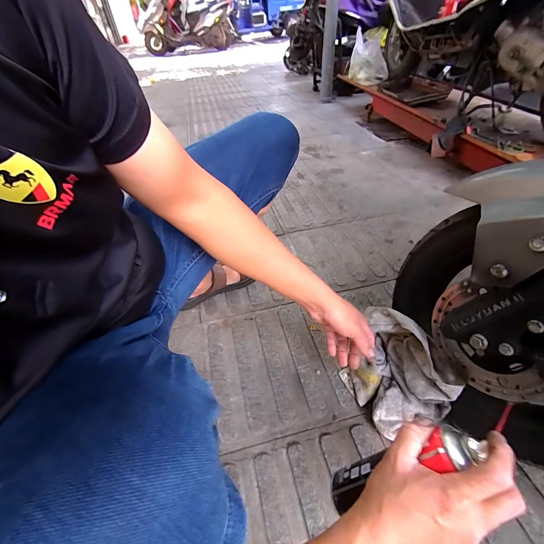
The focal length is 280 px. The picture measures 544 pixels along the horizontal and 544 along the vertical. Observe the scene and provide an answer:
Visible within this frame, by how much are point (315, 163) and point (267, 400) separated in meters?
1.146

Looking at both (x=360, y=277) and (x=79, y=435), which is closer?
(x=79, y=435)

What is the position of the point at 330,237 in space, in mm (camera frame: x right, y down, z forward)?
(190, -112, 927)

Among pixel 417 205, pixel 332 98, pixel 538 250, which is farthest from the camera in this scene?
pixel 332 98

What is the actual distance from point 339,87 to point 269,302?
2231 millimetres

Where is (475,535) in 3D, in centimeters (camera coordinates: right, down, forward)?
(17.0, 22.0, 23.7)

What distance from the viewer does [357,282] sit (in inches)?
30.68

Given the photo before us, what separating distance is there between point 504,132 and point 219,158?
4.242ft

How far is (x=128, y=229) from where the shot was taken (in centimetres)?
31.5

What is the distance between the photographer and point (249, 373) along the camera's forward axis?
607 mm

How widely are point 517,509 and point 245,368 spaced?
0.460 metres

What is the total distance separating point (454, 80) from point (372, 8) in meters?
0.885

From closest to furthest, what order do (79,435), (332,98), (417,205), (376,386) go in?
(79,435) → (376,386) → (417,205) → (332,98)

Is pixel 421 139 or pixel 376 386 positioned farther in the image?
pixel 421 139

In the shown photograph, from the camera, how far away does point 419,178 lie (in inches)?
47.36

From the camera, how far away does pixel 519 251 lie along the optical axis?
1.077ft

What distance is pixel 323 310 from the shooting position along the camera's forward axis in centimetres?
44.5

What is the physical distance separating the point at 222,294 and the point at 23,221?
1.951 feet

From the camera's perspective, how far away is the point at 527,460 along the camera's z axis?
40.4 centimetres

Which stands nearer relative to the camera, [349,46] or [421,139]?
[421,139]

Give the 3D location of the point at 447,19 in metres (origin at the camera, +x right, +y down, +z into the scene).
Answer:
(0.690, -0.994, 1.115)

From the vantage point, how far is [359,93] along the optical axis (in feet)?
7.036

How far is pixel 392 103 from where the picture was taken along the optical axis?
1.489m
